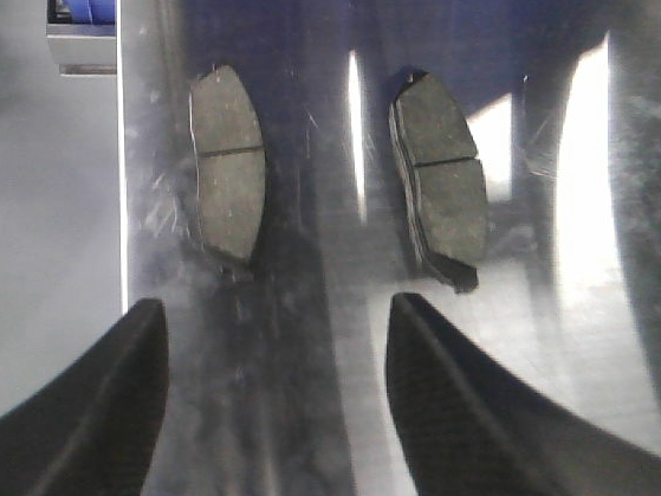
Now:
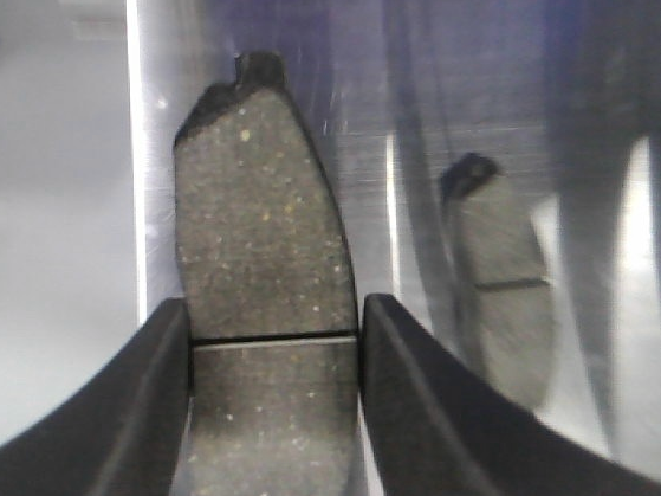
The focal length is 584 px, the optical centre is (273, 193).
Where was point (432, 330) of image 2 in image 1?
[379, 209]
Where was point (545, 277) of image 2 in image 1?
[477, 156]
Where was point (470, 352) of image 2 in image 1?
[413, 219]
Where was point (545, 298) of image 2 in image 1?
[479, 173]
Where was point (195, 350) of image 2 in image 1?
on the gripper
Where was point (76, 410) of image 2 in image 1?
on the gripper
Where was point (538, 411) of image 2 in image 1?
[479, 271]
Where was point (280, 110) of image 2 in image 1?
moved
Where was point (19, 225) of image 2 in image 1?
[1, 277]
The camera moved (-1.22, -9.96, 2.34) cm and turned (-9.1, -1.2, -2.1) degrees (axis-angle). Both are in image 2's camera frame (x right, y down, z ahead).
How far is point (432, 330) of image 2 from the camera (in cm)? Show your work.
In image 1: (379, 209)
Lens distortion: small
With the camera's turn undone = (379, 209) rotated by (9.1, 1.2, 2.1) degrees = (394, 120)
Shift in y = 120 - 330 = -210 px
Pixels from centre = 120 - 193 = -73 px
Depth = (focal length × move down - pixels from centre × move ahead) / shift = (584 × (-9.96) - (-73) × 2.34) / (-210) = (-5816.64 - (-170.82)) / (-210) = -5645.82 / (-210) = 26.9 cm
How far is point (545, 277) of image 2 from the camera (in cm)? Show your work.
In image 1: (477, 156)
Lens distortion: small
With the camera's turn undone = (477, 156) rotated by (9.1, 1.2, 2.1) degrees = (499, 69)
Shift in y = 69 - 277 = -208 px
Pixels from centre = 69 - 193 = -124 px
Depth = (focal length × move down - pixels from centre × move ahead) / shift = (584 × (-9.96) - (-124) × 2.34) / (-208) = (-5816.64 - (-290.16)) / (-208) = -5526.48 / (-208) = 26.6 cm
